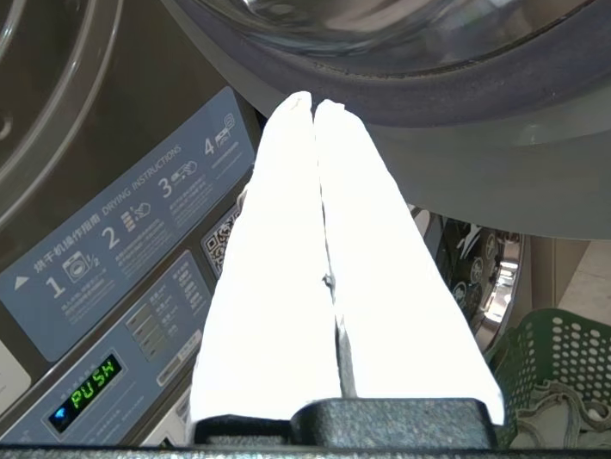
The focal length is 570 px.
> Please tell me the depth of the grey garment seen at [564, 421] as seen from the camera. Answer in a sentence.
Looking through the camera, the grey garment seen at [564, 421] is about 130.8 centimeters away.
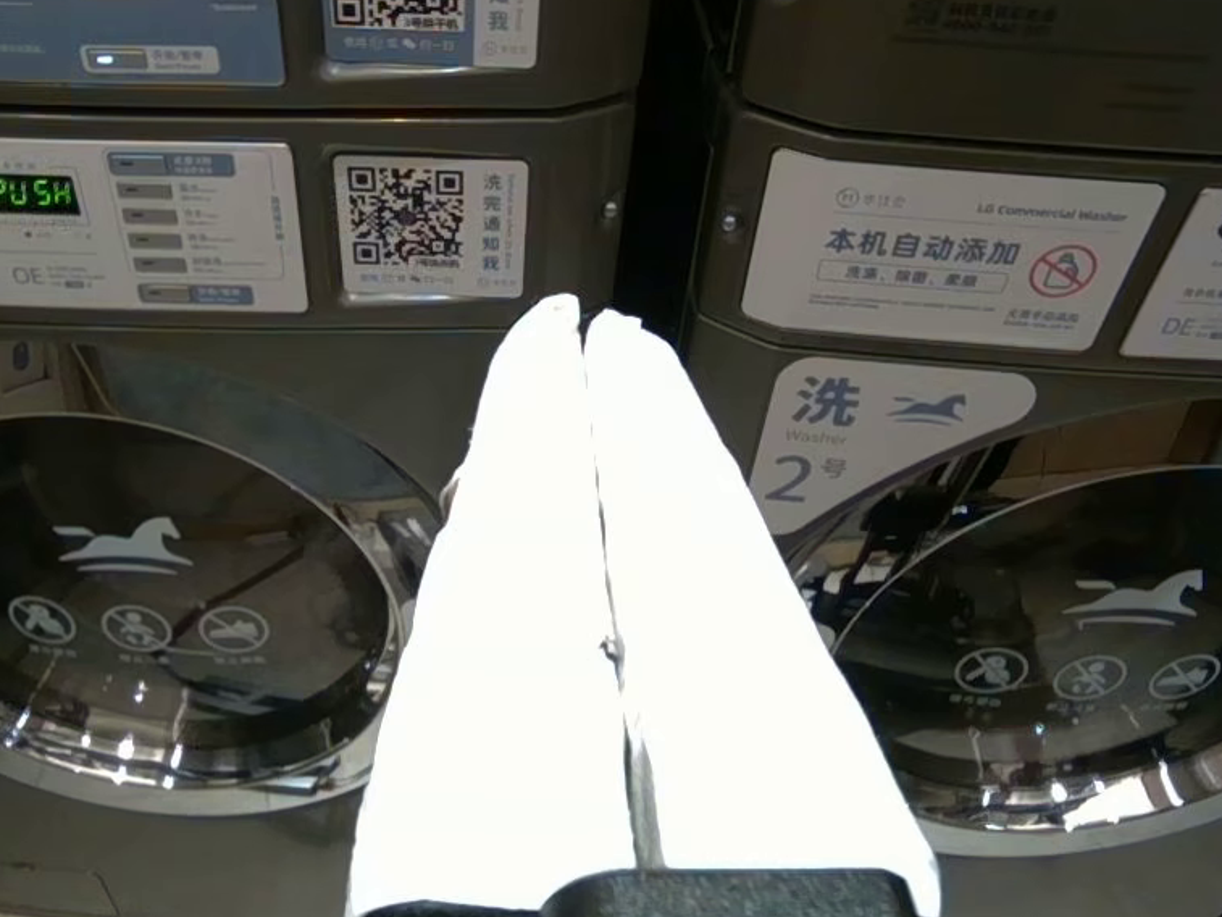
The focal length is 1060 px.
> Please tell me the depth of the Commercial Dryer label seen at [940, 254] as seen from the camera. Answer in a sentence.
Looking through the camera, the Commercial Dryer label seen at [940, 254] is about 55.8 centimeters away.
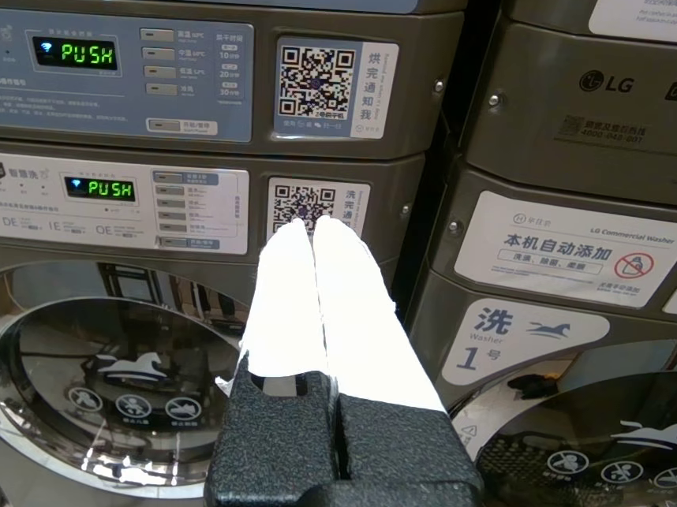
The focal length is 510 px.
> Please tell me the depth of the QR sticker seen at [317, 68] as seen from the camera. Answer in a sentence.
Looking through the camera, the QR sticker seen at [317, 68] is about 43.5 centimeters away.
